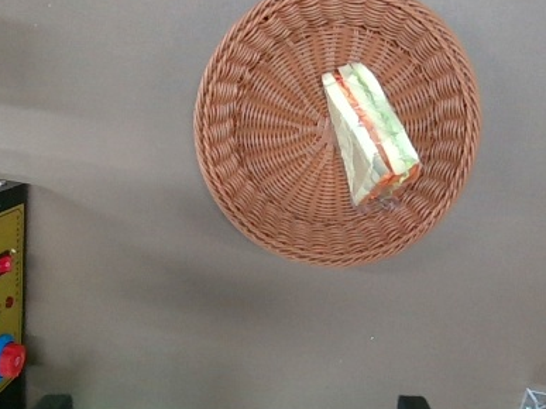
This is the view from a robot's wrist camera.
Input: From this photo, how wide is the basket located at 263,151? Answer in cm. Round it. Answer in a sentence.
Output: Width-wise, the basket located at 263,151 comes in at 29 centimetres.
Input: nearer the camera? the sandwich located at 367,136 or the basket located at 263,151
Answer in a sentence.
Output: Between the basket located at 263,151 and the sandwich located at 367,136, the nearer to the camera turns out to be the sandwich.
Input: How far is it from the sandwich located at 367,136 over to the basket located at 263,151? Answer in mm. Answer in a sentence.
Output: Measured in 3D, the distance from the sandwich located at 367,136 to the basket located at 263,151 is 142 millimetres.
